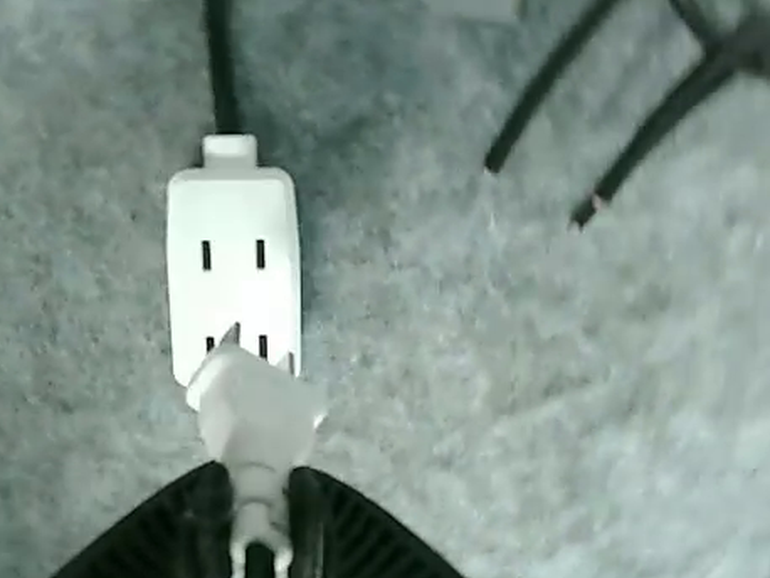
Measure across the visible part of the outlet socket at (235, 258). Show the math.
True size ≈ 2.9 cm
Edge pixels: (166, 261), (299, 256)
Size in the image = √((299 - 166)² + (261 - 256)²) = 133 px
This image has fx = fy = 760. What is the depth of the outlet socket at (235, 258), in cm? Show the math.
Depth = focal length · true size / size in the image = 760 · 2.9 / 133 = 16.6 cm
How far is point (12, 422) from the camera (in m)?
0.188
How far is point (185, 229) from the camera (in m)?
0.162
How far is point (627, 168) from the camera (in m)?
0.188
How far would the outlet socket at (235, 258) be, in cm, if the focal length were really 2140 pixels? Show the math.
Depth = focal length · true size / size in the image = 2140 · 2.9 / 133 = 46.7 cm
